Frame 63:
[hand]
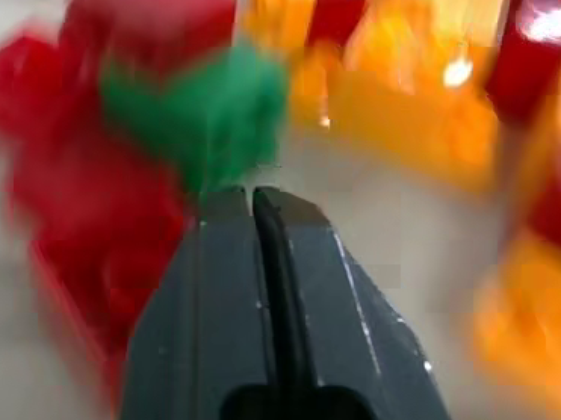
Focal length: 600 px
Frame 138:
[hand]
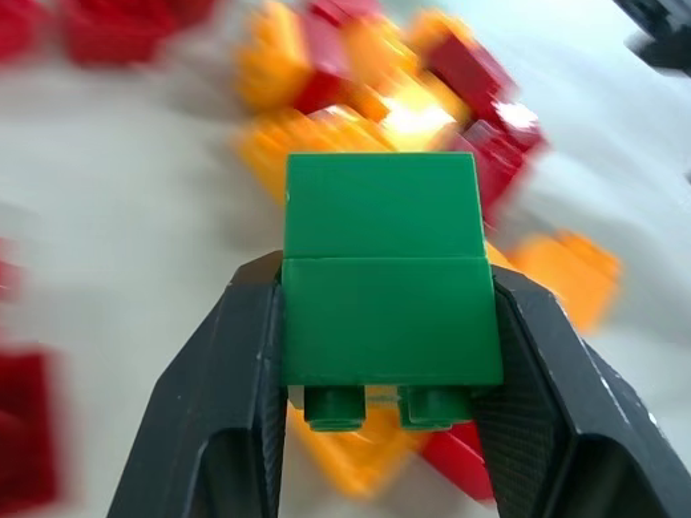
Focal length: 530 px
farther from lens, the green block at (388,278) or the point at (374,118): The point at (374,118).
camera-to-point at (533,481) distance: 6.5 cm.
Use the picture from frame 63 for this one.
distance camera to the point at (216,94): 13.0 cm.
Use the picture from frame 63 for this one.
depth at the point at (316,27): 17.0 cm.
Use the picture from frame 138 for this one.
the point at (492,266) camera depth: 8.9 cm.
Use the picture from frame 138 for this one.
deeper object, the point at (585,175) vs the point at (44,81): The point at (585,175).
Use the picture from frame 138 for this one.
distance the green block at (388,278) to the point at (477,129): 16.1 cm.
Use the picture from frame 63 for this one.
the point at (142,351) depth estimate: 6.2 cm.
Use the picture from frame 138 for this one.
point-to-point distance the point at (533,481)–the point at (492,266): 3.6 cm.
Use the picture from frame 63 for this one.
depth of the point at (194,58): 13.3 cm.
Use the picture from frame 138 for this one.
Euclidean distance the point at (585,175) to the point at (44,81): 26.8 cm.
